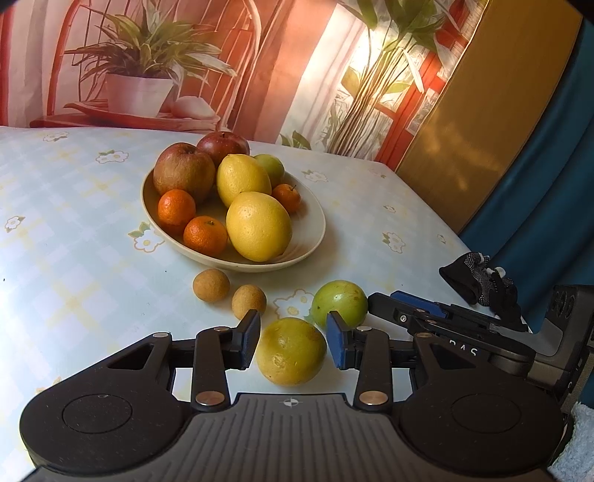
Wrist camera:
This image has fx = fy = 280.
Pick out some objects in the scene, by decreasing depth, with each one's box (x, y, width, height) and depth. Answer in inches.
- black fabric glove: [439, 252, 88, 79], 13.7 in
- green apple: [254, 154, 31, 35], 12.2 in
- cream ceramic bowl: [141, 170, 185, 103], 12.0 in
- red apple: [196, 131, 54, 36], 10.8 in
- yellow-green round fruit: [216, 154, 56, 54], 9.9 in
- red apple: [153, 142, 63, 63], 9.1 in
- yellow-green round fruit: [226, 192, 66, 70], 8.5 in
- small brown round fruit: [231, 284, 36, 36], 7.8 in
- small brown round fruit: [193, 268, 37, 35], 7.7 in
- green apple: [310, 280, 58, 50], 7.6 in
- yellow-green round fruit: [256, 317, 70, 69], 6.2 in

